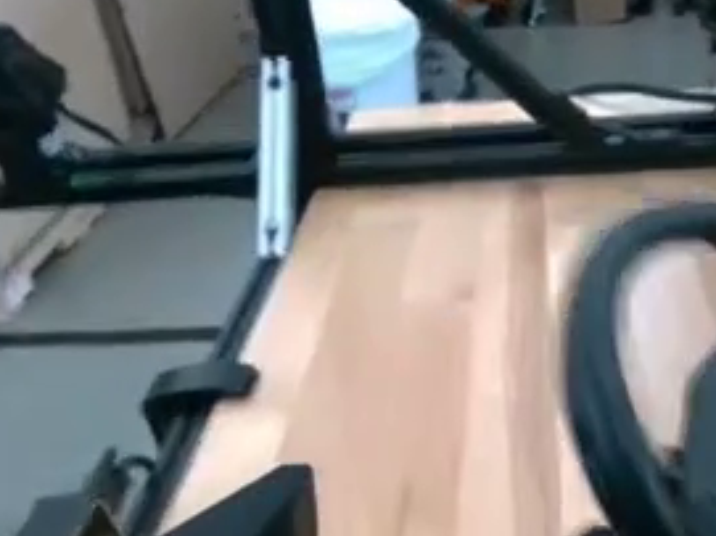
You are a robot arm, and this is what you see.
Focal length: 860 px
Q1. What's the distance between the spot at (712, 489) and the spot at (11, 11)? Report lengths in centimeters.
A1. roughly 266 centimeters

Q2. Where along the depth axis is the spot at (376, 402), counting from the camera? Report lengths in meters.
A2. roughly 0.45 meters

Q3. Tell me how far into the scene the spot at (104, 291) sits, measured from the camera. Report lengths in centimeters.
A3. roughly 242 centimeters

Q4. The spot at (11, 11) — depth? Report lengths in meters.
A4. roughly 2.50 meters

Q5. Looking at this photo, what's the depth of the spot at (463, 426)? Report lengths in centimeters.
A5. roughly 43 centimeters

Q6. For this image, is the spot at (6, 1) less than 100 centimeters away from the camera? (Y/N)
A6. N

